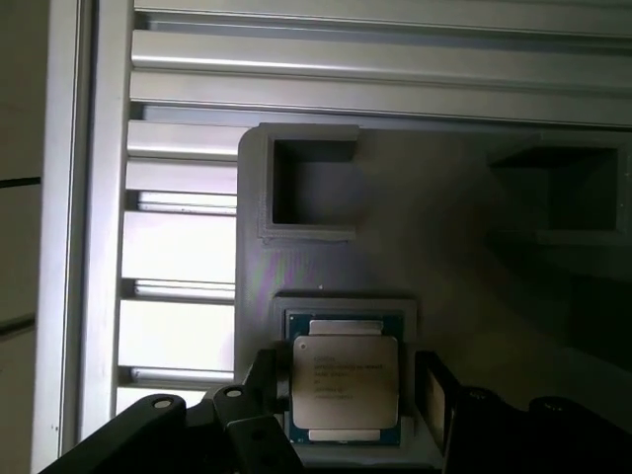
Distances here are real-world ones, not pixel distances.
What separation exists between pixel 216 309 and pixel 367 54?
0.431ft

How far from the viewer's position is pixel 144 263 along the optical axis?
17.3 cm

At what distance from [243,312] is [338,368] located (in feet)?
0.151

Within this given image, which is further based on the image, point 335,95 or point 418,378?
point 335,95

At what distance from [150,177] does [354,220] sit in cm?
9.2

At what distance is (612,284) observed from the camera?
149mm

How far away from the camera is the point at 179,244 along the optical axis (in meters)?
0.173

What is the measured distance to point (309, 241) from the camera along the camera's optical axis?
16.5cm

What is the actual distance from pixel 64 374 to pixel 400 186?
0.171 m

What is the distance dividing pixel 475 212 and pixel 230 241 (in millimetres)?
107

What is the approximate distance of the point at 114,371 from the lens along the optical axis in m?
0.174

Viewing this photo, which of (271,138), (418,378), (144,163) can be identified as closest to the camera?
(271,138)

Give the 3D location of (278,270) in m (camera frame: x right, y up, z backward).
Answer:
(-0.016, -0.012, -0.165)

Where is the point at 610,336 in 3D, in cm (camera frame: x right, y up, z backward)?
(11.3, -3.6, -14.8)

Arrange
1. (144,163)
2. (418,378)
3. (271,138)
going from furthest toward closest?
(144,163)
(418,378)
(271,138)

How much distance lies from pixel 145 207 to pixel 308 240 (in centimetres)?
7.6

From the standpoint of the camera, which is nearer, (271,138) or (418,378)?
(271,138)

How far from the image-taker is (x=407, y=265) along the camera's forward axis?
6.57 inches

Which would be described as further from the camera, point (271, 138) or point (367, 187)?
point (367, 187)

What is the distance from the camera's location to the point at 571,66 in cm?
17.2

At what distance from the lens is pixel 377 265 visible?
16.7 cm

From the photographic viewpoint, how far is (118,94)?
172 millimetres

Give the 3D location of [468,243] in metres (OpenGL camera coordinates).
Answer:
(0.065, -0.001, -0.167)
